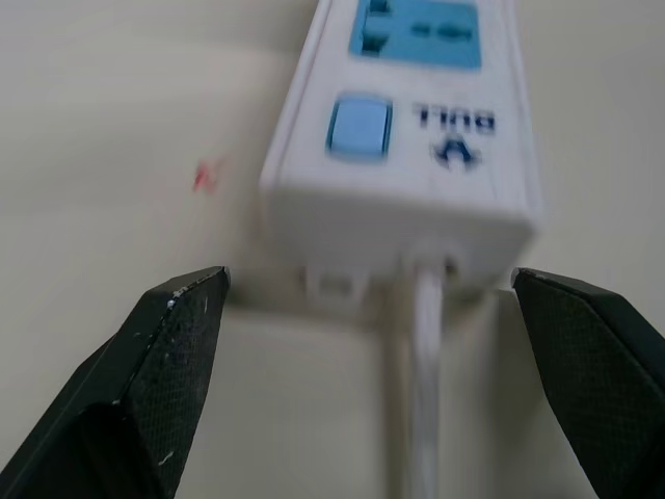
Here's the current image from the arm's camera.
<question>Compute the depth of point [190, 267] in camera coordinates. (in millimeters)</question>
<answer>103 millimeters</answer>
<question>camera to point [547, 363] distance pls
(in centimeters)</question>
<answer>8.3 centimeters</answer>
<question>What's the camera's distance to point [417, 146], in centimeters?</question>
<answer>8.3 centimeters</answer>
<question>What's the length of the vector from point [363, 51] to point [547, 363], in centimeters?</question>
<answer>8.3 centimeters</answer>
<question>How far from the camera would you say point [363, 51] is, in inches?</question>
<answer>4.0 inches</answer>
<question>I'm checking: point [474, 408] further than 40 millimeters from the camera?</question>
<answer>Yes</answer>
